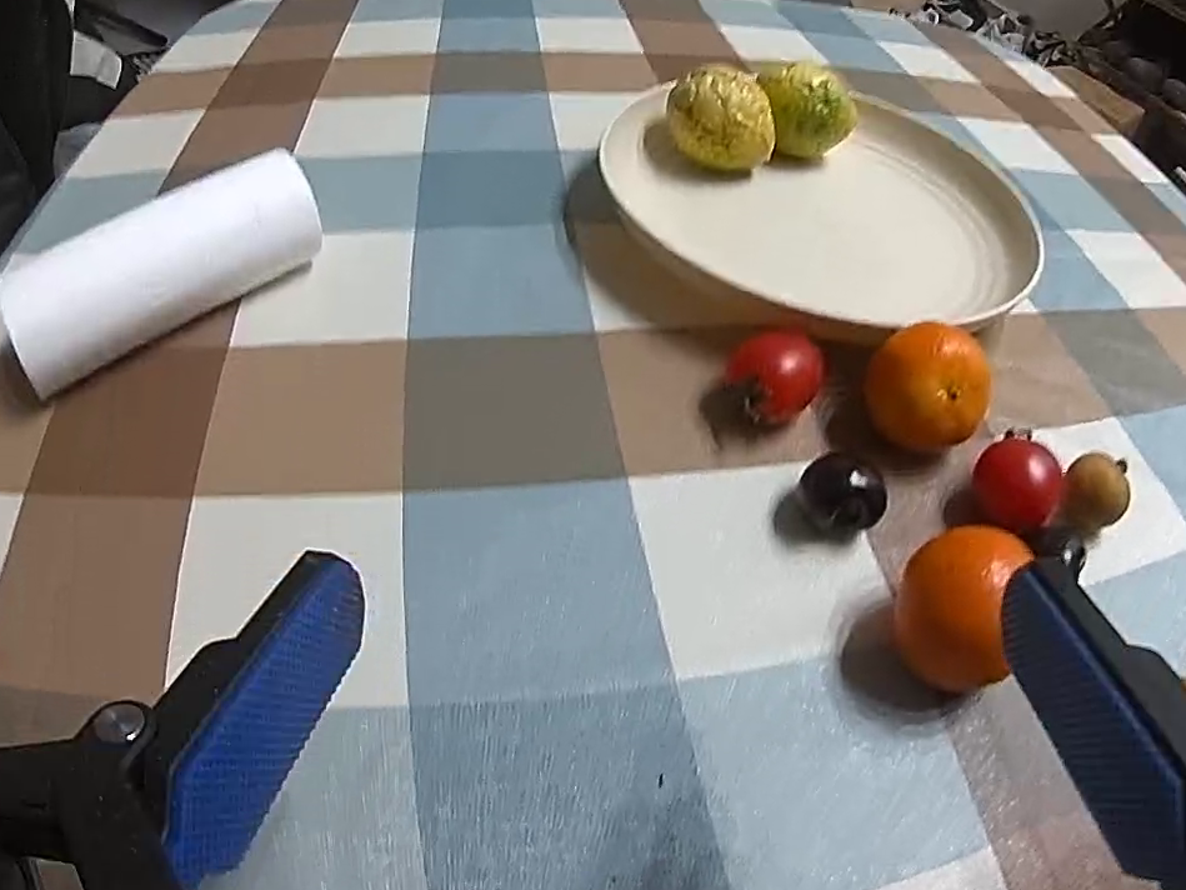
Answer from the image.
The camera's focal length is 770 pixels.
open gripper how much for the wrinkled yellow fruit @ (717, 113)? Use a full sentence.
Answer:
From the image, the width of the wrinkled yellow fruit @ (717, 113) is estimated at 4.9cm.
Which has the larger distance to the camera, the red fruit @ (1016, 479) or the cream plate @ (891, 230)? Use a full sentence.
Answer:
Looking at the red fruit @ (1016, 479) and the cream plate @ (891, 230), the one further back is the cream plate.
